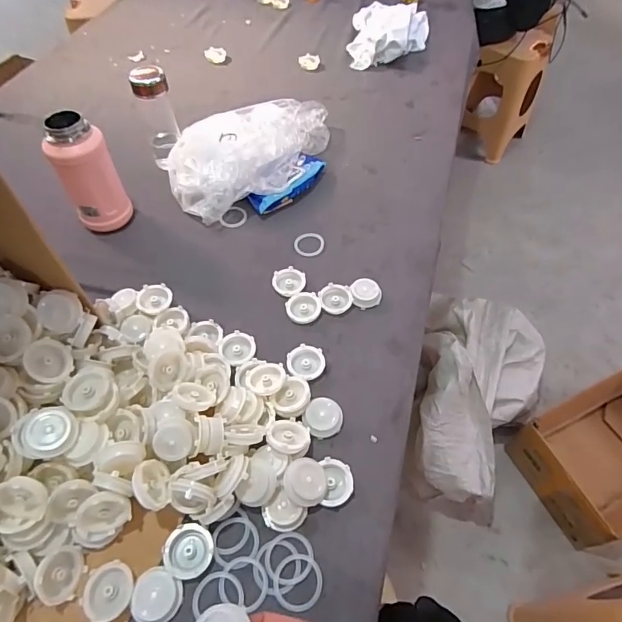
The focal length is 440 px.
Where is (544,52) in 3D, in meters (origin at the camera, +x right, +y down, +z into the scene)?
(1.062, -1.173, 1.997)

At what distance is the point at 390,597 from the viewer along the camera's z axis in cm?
111.0

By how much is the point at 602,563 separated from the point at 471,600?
1.299 feet

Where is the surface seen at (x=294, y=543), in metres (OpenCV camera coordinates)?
(-0.021, 0.293, 0.556)

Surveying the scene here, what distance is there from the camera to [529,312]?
1.725 metres

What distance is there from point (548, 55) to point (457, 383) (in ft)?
5.953

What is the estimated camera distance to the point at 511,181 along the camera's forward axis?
2.066 metres

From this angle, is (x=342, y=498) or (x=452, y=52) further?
(x=452, y=52)

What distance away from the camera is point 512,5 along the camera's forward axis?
1.809 metres

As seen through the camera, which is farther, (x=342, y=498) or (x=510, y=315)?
(x=510, y=315)

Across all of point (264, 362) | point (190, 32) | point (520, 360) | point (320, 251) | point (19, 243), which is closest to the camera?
point (19, 243)

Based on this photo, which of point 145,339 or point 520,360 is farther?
point 520,360

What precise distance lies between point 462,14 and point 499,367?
120.3 cm

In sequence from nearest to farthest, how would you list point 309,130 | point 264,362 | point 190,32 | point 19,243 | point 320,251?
point 19,243 → point 264,362 → point 320,251 → point 309,130 → point 190,32

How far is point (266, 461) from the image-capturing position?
0.572m

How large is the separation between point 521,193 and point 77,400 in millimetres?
2037

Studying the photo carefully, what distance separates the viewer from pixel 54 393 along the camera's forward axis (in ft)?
1.898

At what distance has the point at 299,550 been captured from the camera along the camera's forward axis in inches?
21.75

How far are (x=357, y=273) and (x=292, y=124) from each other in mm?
425

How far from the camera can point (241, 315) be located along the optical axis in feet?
2.496

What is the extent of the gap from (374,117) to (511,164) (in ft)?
4.432

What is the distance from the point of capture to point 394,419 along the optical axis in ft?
2.125

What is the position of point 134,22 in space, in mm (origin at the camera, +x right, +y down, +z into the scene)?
(-572, -933, 1427)
